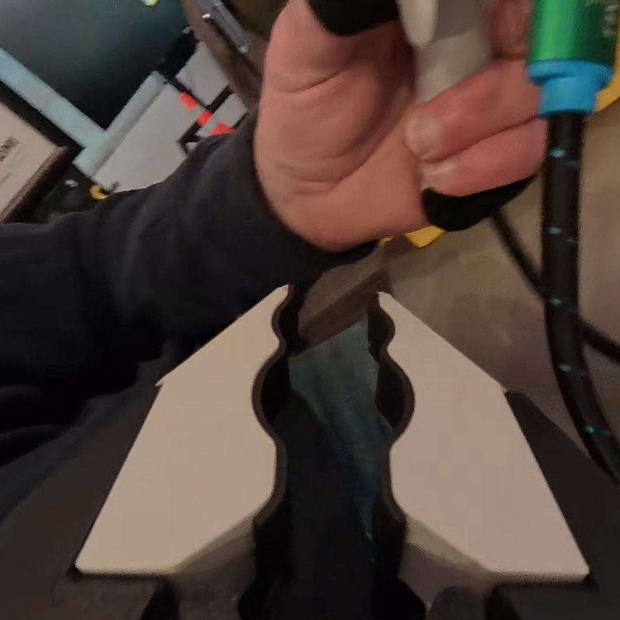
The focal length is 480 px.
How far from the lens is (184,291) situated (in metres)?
0.314

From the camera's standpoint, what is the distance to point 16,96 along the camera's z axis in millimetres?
638

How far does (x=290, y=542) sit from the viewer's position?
24.9cm

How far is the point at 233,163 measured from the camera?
0.243 meters

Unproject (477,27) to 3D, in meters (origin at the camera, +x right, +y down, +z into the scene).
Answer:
(0.051, -0.084, 0.150)

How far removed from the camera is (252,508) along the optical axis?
0.228 ft

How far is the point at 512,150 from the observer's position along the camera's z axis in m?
0.160

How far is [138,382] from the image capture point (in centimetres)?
38.2

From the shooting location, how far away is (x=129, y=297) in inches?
13.61

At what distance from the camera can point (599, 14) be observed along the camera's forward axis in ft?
0.286

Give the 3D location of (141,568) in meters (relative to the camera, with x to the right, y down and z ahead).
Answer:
(-0.022, 0.034, 0.062)
